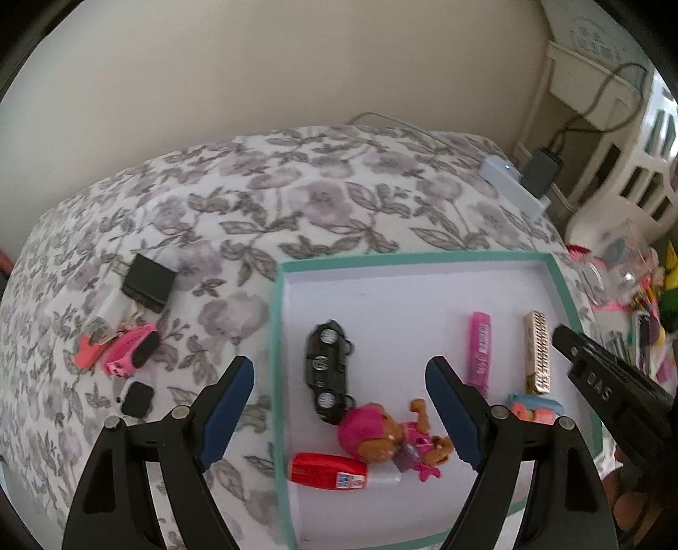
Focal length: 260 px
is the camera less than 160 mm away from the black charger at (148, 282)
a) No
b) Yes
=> a
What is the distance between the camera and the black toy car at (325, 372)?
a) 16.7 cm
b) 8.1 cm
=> a
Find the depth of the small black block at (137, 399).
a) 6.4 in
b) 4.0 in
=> a
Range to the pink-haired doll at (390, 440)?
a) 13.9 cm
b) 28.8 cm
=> a
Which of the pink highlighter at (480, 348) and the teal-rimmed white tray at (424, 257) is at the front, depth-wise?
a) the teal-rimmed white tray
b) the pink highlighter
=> b
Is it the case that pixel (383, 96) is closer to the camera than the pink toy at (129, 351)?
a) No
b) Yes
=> a
